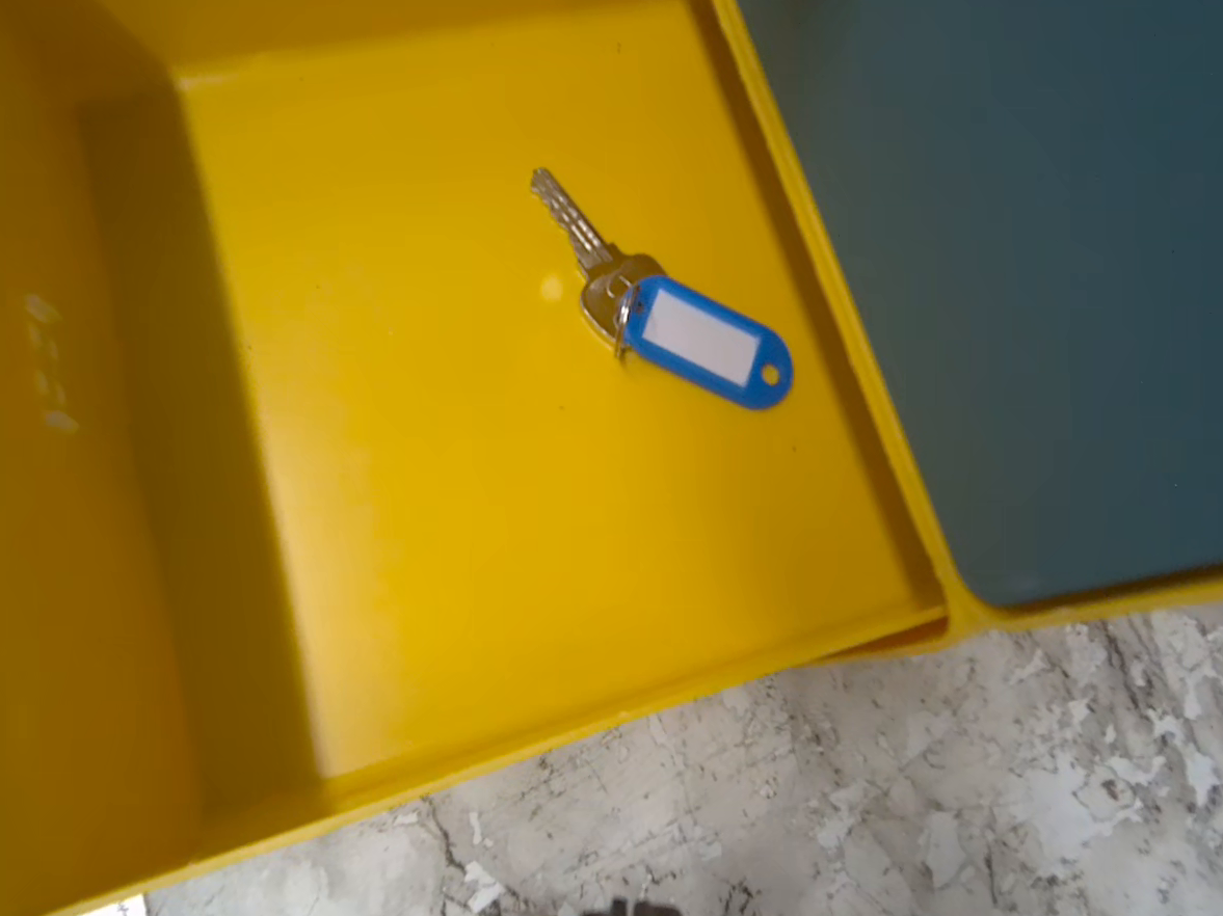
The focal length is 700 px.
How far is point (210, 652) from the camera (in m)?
0.16
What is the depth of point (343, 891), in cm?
15.4
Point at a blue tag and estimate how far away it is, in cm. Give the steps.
Position in the image: (684, 332)
Opposite edges: (628, 304), (790, 385)
Size in pixels = sqrt((790 - 628)^2 + (385 - 304)^2) = 181 px
Actual size: about 4.8 cm
Distance from the camera = focal length * actual size / size in pixels = 700 * 4.8 / 181 = 18.6 cm
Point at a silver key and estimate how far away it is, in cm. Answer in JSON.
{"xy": [615, 271], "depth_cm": 18.7}
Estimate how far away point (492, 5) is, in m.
0.19
